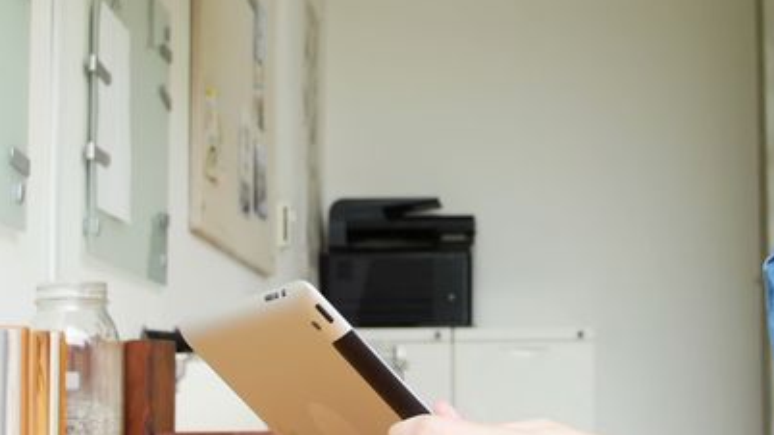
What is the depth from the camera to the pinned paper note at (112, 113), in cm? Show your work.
Opposite edges: (114, 10), (114, 218)
Physical size across the line of sight: about 30.9 cm
Apparent size = 218 - 10 = 208 px
Focal length: about 1650 px
Depth = focal length * physical size / apparent size = 1650 * 30.9 / 208 = 245.1 cm
